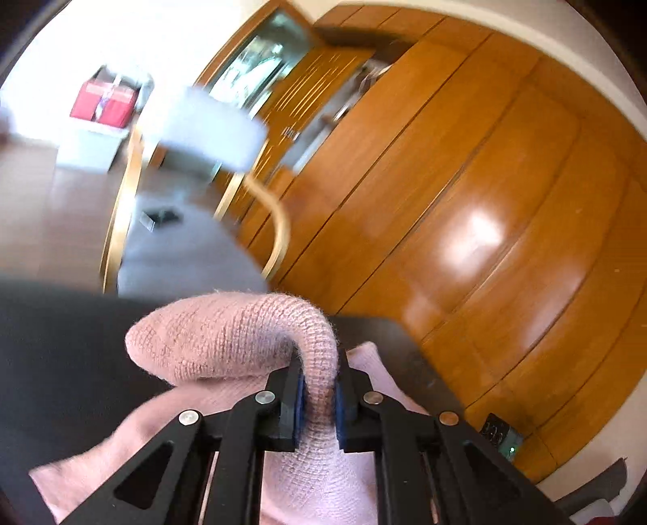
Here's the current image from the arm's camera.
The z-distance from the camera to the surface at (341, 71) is 1.600 meters.
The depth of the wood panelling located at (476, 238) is 0.901 meters.
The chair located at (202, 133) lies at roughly 0.687 meters from the camera.
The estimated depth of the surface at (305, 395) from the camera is 0.095 meters.
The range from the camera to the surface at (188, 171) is 2.414 meters.
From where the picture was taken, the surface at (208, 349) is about 0.117 meters away.
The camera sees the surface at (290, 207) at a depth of 1.462 meters.
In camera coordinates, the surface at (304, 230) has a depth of 1.391 meters.
